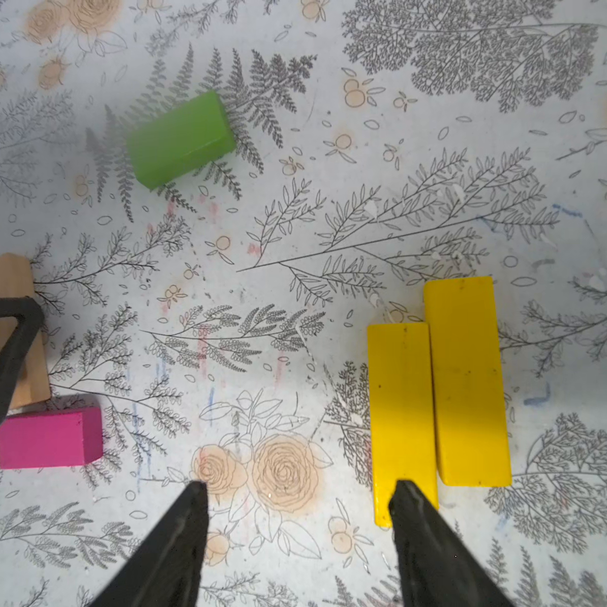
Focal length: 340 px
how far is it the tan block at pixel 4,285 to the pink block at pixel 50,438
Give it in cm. 9.6
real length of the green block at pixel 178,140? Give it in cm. 6.4
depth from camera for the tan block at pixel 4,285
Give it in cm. 21.7
